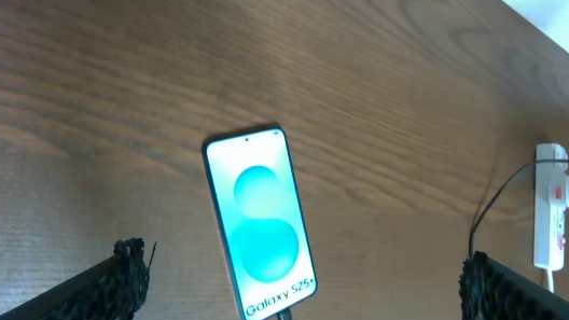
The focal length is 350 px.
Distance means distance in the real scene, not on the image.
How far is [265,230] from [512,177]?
1.430ft

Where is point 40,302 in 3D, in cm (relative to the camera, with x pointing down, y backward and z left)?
(2.7, -7.0, 4.7)

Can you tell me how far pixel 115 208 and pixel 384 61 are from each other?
307 millimetres

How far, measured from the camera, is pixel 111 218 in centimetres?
25.2

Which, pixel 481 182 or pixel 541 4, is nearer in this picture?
pixel 481 182

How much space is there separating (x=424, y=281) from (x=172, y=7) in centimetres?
39.3

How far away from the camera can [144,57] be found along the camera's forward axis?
10.45 inches

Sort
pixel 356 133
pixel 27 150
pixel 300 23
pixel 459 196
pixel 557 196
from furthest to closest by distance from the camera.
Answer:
pixel 557 196
pixel 459 196
pixel 356 133
pixel 300 23
pixel 27 150

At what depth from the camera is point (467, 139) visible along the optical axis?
0.468 metres

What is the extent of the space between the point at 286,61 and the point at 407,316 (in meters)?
0.314

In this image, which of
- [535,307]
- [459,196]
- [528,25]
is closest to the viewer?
[535,307]

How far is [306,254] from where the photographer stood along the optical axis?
1.051ft

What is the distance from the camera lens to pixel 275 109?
31.9 centimetres

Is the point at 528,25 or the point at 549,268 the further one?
the point at 528,25

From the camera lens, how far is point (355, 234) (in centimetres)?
36.2

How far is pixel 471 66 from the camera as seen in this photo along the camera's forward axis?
1.577 feet

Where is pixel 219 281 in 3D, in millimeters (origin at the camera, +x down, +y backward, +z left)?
(98, -289, 52)

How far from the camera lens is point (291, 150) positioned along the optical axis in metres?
0.326

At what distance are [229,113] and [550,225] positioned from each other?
1.785 feet

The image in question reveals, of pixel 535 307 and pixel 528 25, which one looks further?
pixel 528 25

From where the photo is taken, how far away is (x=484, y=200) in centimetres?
48.3

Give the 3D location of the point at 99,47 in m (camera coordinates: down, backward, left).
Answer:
(-0.079, -0.251, 0.130)

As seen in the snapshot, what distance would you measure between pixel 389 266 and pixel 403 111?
7.03 inches
